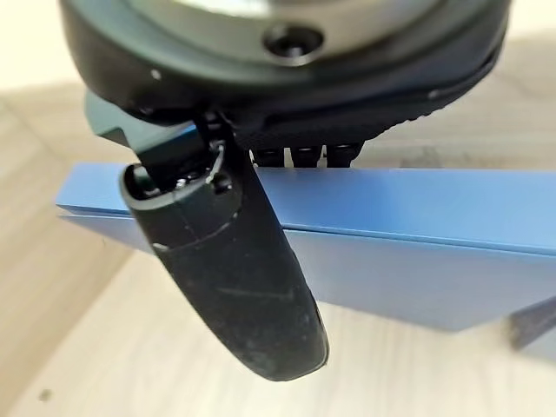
Q: Please report the distance between the lens and the spot at x=188, y=187. Report lengths in cm. Answer in a sentence.
A: The spot at x=188, y=187 sits about 6.3 cm away.
Q: Tell me the distance from the viewpoint to the spot at x=314, y=321. Report lengths in cm. Answer in a sentence.
A: Its depth is about 10.3 cm.
Q: I'd like the distance from the camera to the spot at x=174, y=241. Report lengths in cm. Answer in a sentence.
A: Its depth is about 6.9 cm.
Q: Give the depth of the spot at x=431, y=282 relative to the camera. Report lengths in cm. Answer in a sentence.
A: It's about 14.7 cm away.
